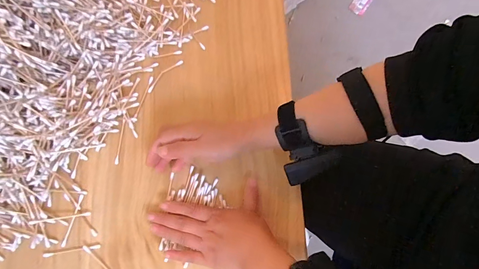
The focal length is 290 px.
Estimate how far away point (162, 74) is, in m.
0.427
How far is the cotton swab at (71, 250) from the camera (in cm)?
37.9
